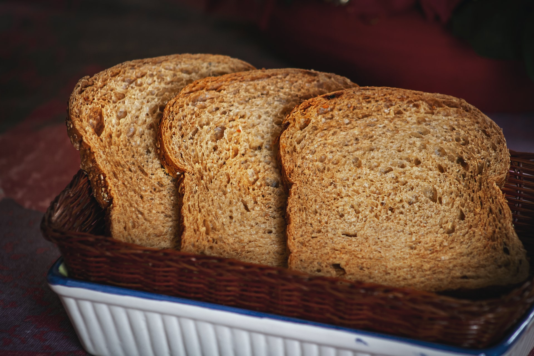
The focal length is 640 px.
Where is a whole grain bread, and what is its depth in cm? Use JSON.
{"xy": [399, 191], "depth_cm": 28.9}
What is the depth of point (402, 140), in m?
0.29
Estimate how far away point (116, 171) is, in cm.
31.7
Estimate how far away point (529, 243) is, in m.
0.30
